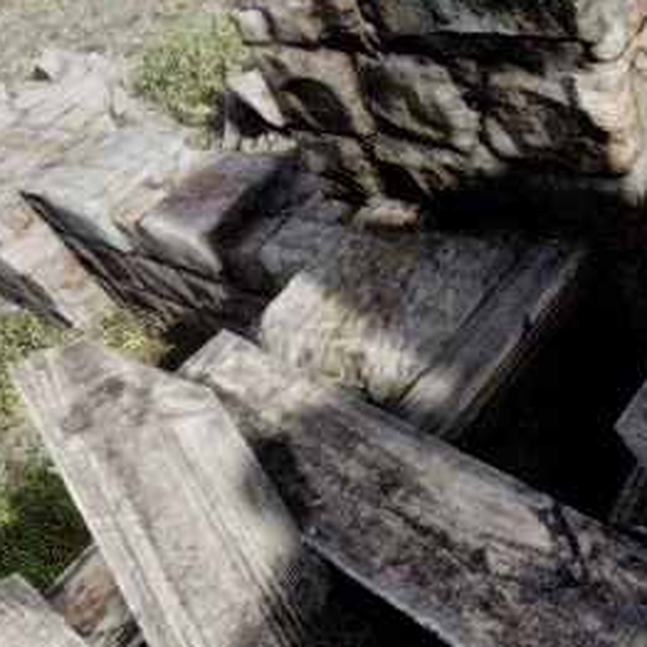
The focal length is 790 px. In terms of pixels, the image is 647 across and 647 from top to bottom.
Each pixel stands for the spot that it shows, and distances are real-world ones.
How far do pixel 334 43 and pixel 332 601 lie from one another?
1540mm

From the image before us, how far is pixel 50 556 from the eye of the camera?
5652 mm

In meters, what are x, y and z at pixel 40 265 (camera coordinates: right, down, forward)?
(-2.12, -0.47, 6.85)

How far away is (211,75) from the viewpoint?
8248 millimetres

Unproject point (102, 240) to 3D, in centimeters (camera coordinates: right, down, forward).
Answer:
(-150, -61, 614)

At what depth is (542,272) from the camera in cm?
220

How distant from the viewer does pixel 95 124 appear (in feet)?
22.4

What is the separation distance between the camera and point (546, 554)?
1.60 metres

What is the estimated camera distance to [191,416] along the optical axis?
2069 millimetres

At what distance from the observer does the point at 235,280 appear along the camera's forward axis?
528cm

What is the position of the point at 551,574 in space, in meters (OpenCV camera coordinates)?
(0.47, 0.51, 1.57)

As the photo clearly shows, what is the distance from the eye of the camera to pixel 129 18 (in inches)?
427

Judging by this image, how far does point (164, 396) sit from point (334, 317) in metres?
0.60

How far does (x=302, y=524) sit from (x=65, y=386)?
2.27ft

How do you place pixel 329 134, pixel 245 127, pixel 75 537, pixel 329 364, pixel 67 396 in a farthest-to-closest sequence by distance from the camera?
1. pixel 245 127
2. pixel 75 537
3. pixel 329 134
4. pixel 329 364
5. pixel 67 396

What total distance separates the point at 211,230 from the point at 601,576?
3870 millimetres

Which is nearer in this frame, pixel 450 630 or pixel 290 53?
pixel 450 630

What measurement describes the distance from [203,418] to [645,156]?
138 cm

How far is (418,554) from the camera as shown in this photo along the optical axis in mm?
1716

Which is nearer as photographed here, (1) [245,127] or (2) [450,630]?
(2) [450,630]

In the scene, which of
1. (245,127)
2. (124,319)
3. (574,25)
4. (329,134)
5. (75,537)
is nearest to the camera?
(574,25)

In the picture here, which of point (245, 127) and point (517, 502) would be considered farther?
point (245, 127)

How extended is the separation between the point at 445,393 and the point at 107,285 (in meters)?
5.46
